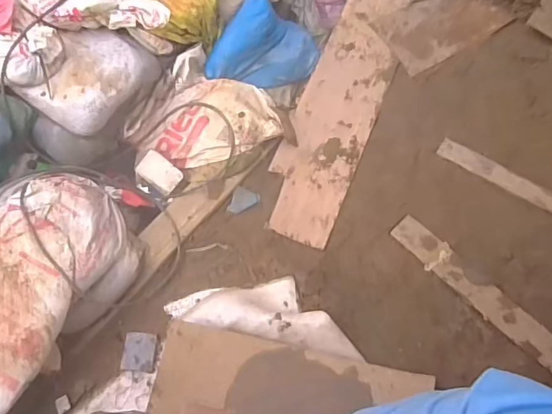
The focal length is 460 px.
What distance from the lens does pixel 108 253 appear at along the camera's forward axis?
1.420 meters

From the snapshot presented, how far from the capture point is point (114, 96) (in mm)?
1534

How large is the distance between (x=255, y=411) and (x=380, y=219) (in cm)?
76.3

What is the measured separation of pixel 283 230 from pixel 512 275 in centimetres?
78.8

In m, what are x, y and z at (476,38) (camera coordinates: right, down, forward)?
(0.842, -0.706, 1.961)

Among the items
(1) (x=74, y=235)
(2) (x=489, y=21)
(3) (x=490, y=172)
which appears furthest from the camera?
(2) (x=489, y=21)

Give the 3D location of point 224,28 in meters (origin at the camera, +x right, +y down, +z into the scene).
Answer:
(-0.204, -0.706, 1.829)

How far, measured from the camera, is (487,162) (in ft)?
5.736

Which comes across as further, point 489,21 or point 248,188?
point 489,21

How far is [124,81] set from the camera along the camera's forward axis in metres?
1.540

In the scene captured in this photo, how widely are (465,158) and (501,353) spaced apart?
0.713 meters

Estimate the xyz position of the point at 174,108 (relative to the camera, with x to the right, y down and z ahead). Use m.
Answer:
(-0.388, -0.375, 1.748)

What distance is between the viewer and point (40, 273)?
4.251 feet

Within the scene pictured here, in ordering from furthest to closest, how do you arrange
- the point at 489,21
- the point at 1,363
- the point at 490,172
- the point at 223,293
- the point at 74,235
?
the point at 489,21, the point at 490,172, the point at 223,293, the point at 74,235, the point at 1,363

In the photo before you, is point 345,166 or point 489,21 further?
point 489,21

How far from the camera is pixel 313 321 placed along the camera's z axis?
4.622 feet

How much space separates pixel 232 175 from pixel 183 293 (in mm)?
453

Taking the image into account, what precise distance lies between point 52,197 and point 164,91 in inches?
23.78

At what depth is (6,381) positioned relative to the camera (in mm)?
1220

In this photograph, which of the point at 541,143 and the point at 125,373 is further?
the point at 541,143

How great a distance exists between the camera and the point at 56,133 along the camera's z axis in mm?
1545

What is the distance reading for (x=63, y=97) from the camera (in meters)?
1.504

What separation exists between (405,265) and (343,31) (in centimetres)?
102.7
